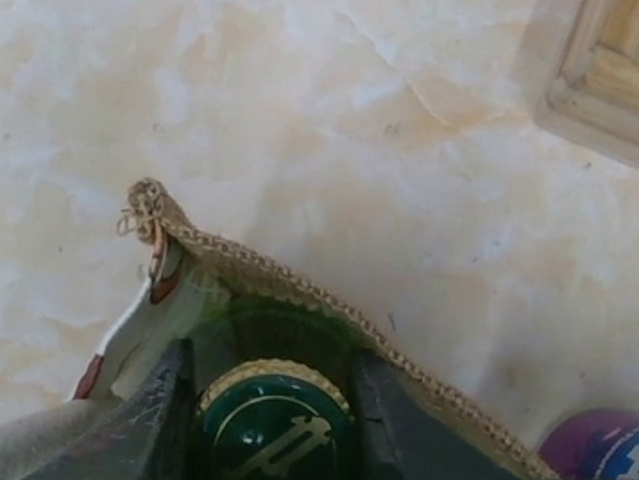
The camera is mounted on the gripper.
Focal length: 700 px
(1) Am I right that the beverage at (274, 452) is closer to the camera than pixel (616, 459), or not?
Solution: Yep.
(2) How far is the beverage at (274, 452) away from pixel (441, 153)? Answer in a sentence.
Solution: My estimate is 0.216 metres.
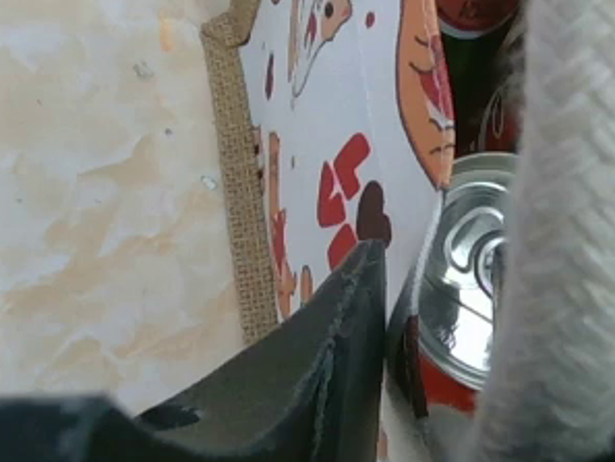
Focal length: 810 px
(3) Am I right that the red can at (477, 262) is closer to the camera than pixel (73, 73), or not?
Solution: Yep.
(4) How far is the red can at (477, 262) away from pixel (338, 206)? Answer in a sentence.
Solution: My estimate is 0.035 metres.
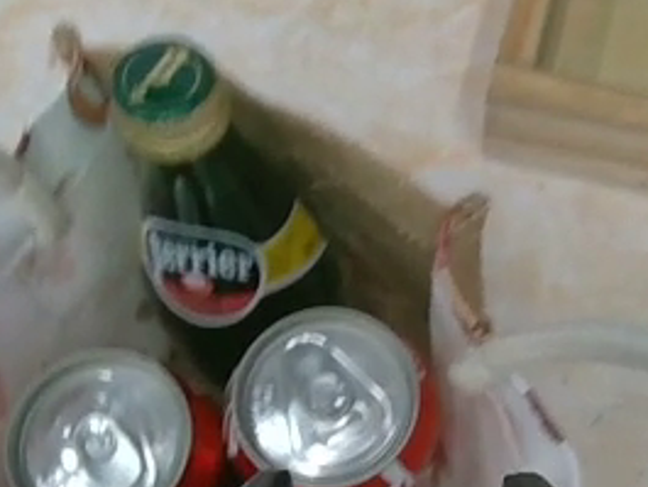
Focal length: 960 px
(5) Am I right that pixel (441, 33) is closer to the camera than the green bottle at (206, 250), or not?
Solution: Nope.
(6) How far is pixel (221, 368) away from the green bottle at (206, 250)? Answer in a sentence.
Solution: My estimate is 0.054 metres.
